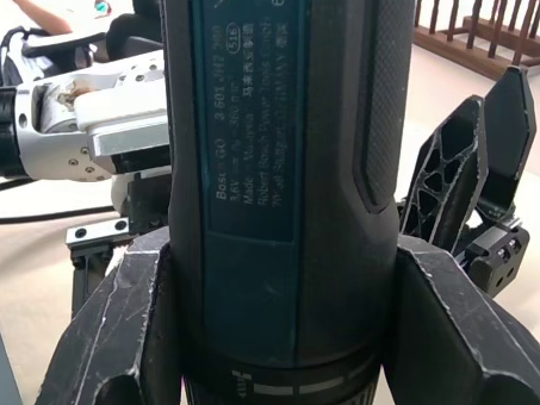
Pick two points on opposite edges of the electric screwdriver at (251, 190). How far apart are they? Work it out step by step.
Actual span ≈ 3.3 cm
Opposite edges: (172, 190), (393, 190)
Span in pixels = 393 − 172 = 221 px
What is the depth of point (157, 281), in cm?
7.1
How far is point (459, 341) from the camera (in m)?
0.06
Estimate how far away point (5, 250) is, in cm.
32.9
